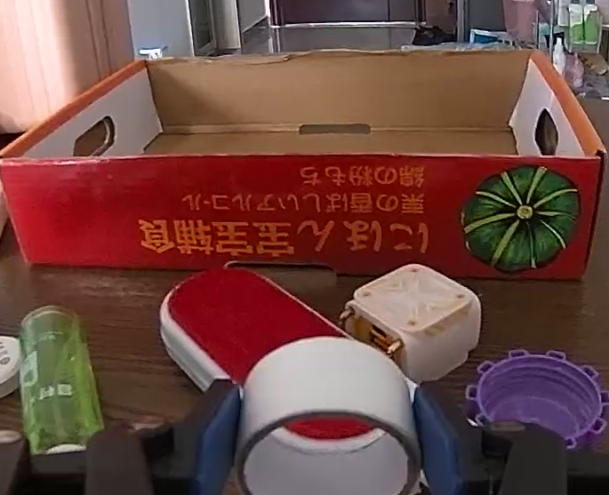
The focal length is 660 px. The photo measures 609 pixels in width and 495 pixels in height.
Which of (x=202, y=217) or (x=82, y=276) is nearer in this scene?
(x=202, y=217)

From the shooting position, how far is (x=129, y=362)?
11.69 inches

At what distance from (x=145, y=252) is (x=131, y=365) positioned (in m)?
0.084

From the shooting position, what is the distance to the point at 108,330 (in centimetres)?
32.1

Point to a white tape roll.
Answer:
(325, 428)

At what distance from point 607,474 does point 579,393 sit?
0.154 metres

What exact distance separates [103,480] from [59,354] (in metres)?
0.190

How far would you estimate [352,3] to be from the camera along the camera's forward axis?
4.595 metres

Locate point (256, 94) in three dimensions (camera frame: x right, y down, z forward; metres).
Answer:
(-0.040, -0.126, 0.535)

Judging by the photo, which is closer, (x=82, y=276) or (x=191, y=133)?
(x=82, y=276)

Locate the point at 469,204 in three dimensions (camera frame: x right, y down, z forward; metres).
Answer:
(0.079, -0.020, 0.309)

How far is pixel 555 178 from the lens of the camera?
0.294m

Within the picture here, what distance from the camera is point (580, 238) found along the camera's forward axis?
12.19 inches

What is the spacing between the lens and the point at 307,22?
4.741 m

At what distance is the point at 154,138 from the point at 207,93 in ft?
0.196

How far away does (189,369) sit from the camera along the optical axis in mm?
268

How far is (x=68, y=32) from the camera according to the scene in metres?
0.538

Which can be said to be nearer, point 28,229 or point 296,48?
point 28,229
